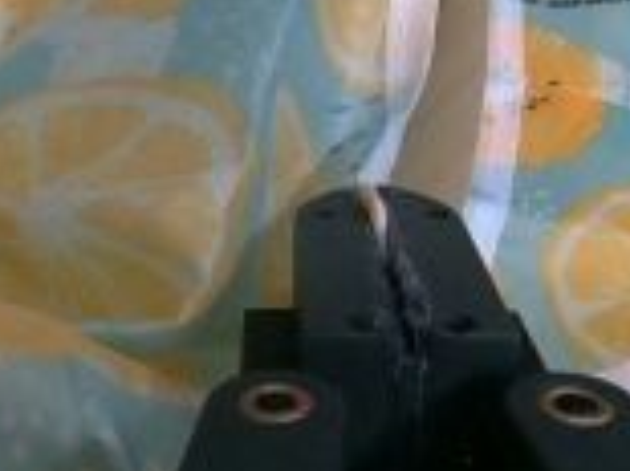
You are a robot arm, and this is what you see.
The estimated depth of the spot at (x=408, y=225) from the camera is 0.11 m.
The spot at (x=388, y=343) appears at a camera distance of 0.08 m.
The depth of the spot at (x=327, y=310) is 0.09 m.
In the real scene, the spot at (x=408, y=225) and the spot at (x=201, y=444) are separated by 0.05 m, point to point.
